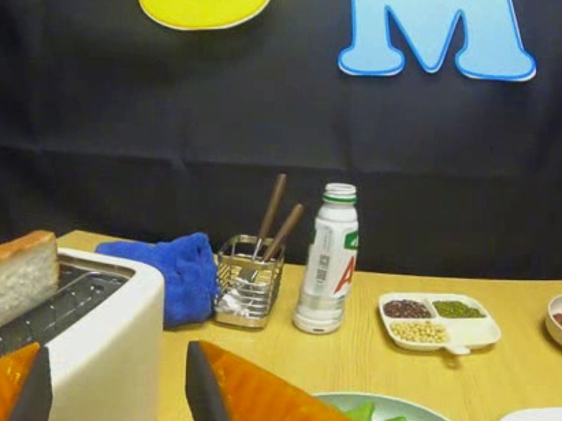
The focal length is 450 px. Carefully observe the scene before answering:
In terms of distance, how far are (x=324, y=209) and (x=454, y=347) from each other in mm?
255

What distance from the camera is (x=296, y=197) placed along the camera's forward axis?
0.791 metres

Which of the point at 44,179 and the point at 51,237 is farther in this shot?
the point at 44,179

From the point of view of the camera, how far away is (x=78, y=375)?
0.168 meters

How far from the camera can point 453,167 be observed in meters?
0.739

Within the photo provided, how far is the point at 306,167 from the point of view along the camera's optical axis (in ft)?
2.556

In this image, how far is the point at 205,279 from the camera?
1.763ft

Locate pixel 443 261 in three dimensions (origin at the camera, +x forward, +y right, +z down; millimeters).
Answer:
(778, 303, 108)

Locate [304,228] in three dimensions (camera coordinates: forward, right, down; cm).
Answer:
(79.9, 4.3, 3.7)

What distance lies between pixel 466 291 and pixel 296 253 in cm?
32.2

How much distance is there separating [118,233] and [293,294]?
15.92 inches

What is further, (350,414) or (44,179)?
(44,179)

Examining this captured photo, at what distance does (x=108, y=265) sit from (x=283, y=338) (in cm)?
30.8

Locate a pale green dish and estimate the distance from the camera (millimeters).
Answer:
(425,414), 336 millimeters

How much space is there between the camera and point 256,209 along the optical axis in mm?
807

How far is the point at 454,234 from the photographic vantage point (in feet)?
2.508

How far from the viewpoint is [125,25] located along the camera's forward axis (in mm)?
764
